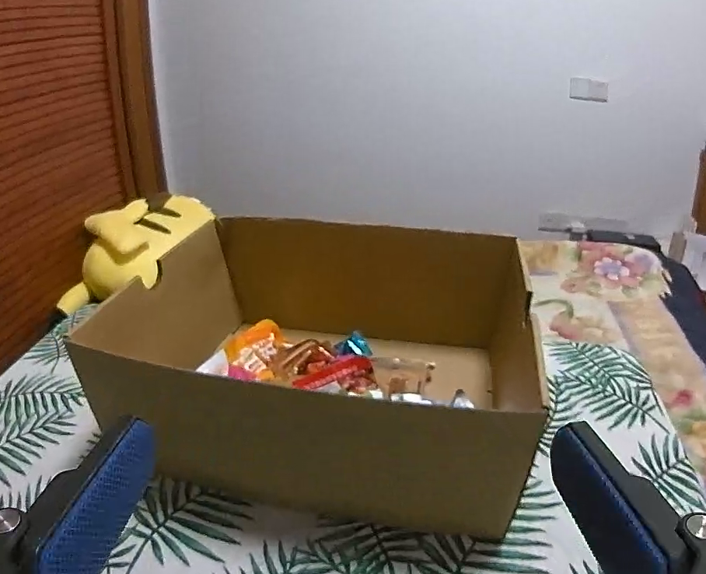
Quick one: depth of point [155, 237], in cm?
108.3 centimeters
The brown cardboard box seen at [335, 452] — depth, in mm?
262 millimeters
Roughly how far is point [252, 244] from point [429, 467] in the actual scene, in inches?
12.2 inches
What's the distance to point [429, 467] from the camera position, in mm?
253 millimeters
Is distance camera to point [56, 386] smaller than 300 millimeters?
no
